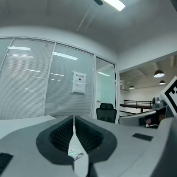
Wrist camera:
Input: Depth to the point at 126,106, please.
Output: 2.10 m.
Input: What's the distance from my viewpoint to the point at 58,38?
Output: The depth is 1.27 m.
Input: Tell me if the point at 101,107 is farther away than the point at 37,103. True or false?
Output: True
Input: Based on this photo, what's the distance between the point at 130,65 and the point at 107,40?
Output: The distance is about 1.33 m.
Input: Which one is deeper in the image, the point at 24,36 or the point at 130,65?
Output: My answer is the point at 130,65.
